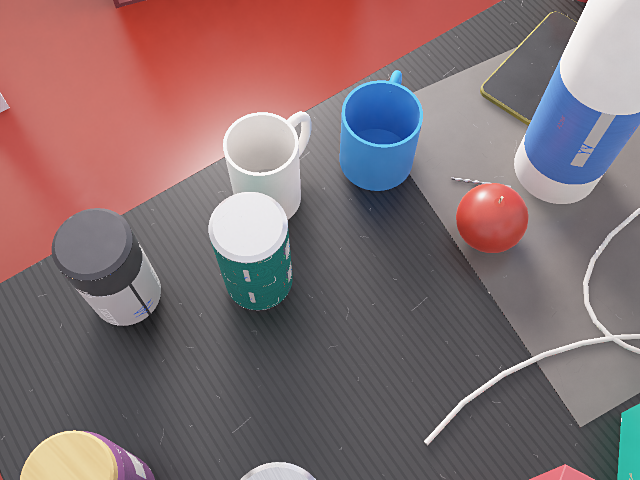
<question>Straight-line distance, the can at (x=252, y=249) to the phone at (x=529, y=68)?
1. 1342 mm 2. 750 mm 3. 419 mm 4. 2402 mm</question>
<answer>3.</answer>
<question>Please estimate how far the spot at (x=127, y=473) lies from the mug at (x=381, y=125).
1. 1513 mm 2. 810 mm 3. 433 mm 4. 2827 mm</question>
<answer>3.</answer>
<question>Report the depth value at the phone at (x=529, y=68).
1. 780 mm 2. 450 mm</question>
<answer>1.</answer>
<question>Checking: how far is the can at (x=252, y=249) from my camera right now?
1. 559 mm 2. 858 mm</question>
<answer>1.</answer>
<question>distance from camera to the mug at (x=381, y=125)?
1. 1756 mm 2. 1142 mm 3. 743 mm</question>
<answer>3.</answer>
